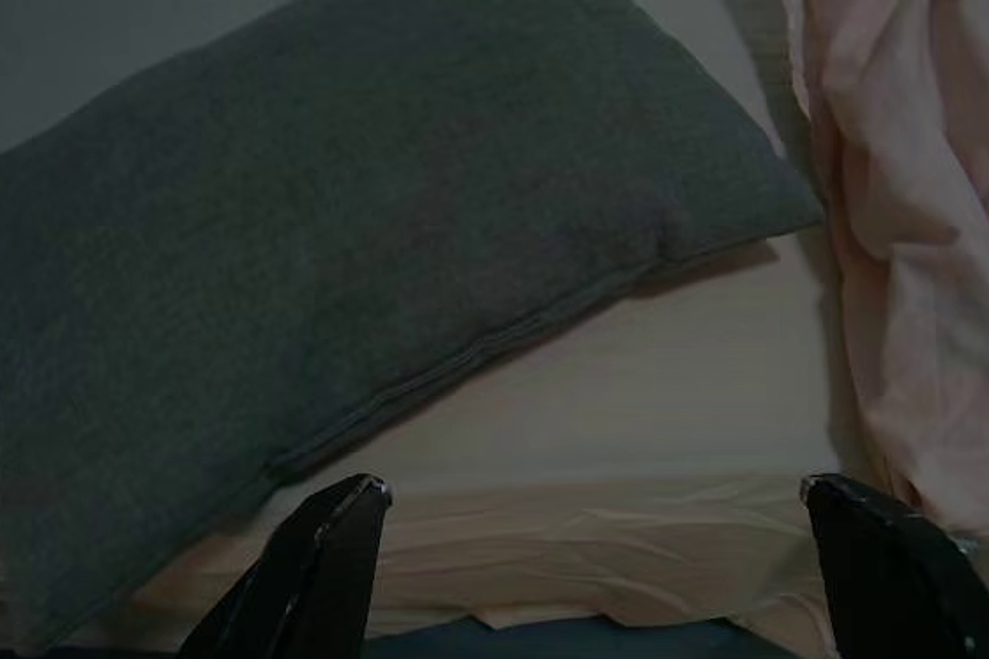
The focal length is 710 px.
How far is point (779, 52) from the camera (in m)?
0.487
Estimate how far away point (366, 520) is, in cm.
10.2
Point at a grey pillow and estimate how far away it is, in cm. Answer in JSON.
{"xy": [329, 267], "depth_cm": 31.0}
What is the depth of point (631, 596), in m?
0.471
